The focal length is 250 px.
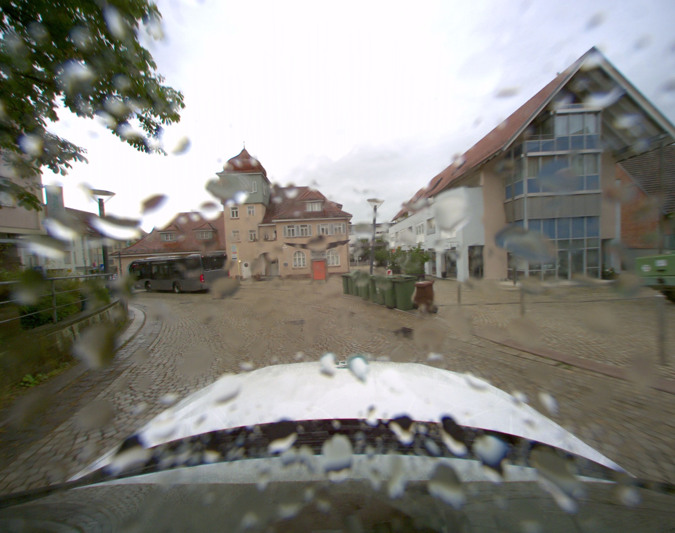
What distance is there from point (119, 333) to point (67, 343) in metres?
2.73

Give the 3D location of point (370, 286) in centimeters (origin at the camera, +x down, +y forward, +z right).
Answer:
(84, 1004, 113)

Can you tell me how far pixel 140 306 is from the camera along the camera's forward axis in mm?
13704

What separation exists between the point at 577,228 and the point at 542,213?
2.75m

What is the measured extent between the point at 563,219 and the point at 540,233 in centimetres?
183

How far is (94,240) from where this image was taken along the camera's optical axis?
52410mm

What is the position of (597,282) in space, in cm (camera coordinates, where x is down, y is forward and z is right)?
(113, 1663, 1680)

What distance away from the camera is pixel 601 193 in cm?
1949

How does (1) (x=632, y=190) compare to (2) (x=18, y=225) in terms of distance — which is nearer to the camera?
(2) (x=18, y=225)

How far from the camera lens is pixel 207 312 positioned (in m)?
10.1

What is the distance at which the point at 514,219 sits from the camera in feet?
54.5

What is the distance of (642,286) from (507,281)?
12.3 meters

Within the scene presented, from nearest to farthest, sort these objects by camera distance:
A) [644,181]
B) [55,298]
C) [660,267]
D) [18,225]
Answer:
1. [55,298]
2. [660,267]
3. [18,225]
4. [644,181]

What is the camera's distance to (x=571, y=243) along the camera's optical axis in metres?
21.1

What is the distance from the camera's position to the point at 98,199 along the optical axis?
9.10 meters

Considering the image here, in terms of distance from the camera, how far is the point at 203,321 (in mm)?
8374

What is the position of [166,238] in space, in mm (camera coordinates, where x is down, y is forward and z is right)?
(-3608, 34626, -24110)

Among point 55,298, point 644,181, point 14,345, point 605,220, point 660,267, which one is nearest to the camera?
point 14,345

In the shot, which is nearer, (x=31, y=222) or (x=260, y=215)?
(x=31, y=222)

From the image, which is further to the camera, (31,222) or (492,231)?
(492,231)

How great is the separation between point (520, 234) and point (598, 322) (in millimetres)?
15003

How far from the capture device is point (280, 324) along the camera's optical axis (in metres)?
7.38

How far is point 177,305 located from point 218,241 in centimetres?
2375
